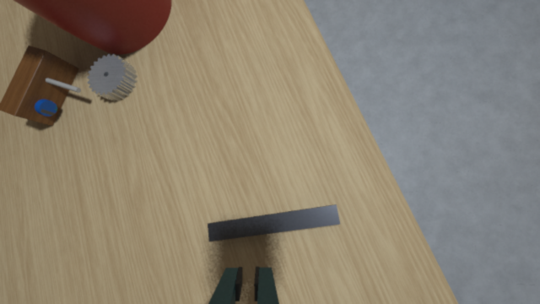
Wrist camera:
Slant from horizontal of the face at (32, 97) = 90°
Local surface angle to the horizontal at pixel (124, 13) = 85°
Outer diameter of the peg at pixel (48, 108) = 0.6 inches
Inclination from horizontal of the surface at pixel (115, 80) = 1°
